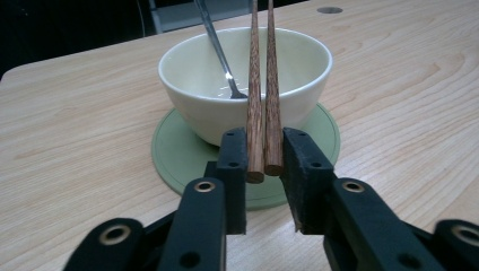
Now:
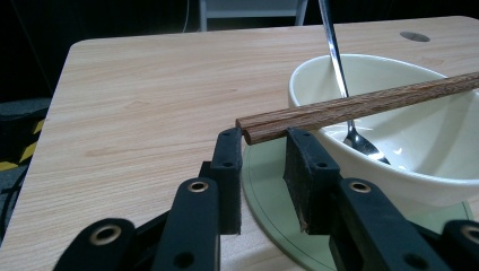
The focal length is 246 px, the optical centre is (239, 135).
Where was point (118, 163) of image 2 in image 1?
[44, 159]
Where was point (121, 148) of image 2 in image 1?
[48, 147]
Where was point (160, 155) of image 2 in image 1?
[84, 145]
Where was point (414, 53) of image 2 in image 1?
[325, 24]
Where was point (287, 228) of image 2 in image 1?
[184, 177]
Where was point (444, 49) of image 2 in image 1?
[353, 16]
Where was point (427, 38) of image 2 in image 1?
[340, 10]
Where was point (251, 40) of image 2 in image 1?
[178, 39]
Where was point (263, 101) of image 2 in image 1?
hidden
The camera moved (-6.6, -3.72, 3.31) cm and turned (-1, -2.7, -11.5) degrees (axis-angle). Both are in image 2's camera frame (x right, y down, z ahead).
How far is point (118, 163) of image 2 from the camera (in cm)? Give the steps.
In image 1: (44, 159)
Lens distortion: small
Corrected for the turn = (44, 159) rotated by (1, 2.7, 11.5) degrees = (62, 117)
Shift in x = 62 - 118 = -56 px
Pixels from centre = 62 - 239 = -177 px
Depth = (focal length · move right - pixels from centre · move ahead) / shift = (246 · (-6.6) - (-177) · 3.31) / (-56) = (-1623.6 - (-585.87)) / (-56) = -1037.73 / (-56) = 18.5 cm
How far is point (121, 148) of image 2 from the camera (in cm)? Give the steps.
In image 1: (48, 147)
Lens distortion: small
Corrected for the turn = (48, 147) rotated by (1, 2.7, 11.5) degrees = (68, 107)
Shift in x = 68 - 121 = -53 px
Pixels from centre = 68 - 239 = -171 px
Depth = (focal length · move right - pixels from centre · move ahead) / shift = (246 · (-6.6) - (-171) · 3.31) / (-53) = (-1623.6 - (-566.01)) / (-53) = -1057.59 / (-53) = 20.0 cm
